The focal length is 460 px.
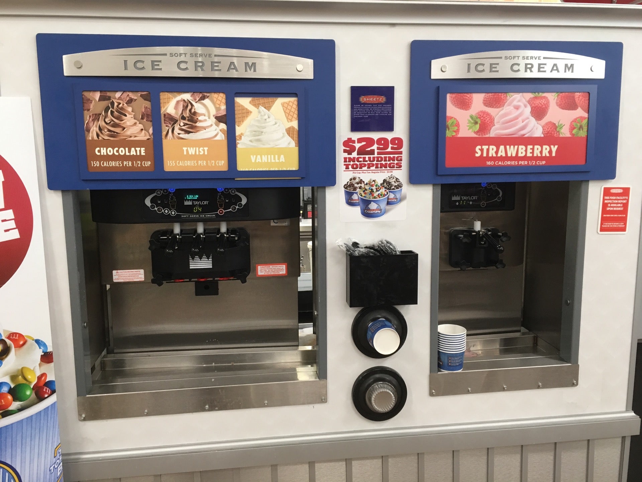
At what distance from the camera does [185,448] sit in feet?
5.13

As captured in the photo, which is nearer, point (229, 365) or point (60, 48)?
point (60, 48)

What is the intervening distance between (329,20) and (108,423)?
1.49 meters

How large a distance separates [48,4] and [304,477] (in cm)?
172

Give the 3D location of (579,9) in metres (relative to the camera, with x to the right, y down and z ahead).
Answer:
(0.83, -0.75, 1.49)

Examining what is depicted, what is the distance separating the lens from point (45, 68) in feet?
4.42

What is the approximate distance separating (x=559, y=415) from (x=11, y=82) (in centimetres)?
215

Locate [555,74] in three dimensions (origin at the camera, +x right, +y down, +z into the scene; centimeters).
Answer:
(77, -55, 152)

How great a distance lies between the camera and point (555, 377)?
5.56 ft

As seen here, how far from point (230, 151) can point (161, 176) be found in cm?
23

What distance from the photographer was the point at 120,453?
5.06ft

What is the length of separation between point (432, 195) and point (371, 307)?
432 mm

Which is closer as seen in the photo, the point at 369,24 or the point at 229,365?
the point at 369,24

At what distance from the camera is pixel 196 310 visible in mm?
1872

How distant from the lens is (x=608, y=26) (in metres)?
1.53

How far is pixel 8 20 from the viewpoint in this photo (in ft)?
4.39

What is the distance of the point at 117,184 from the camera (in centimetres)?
141

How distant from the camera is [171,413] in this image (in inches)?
61.2

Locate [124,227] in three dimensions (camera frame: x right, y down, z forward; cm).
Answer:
(-74, -5, 175)

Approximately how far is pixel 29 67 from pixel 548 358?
2.00m
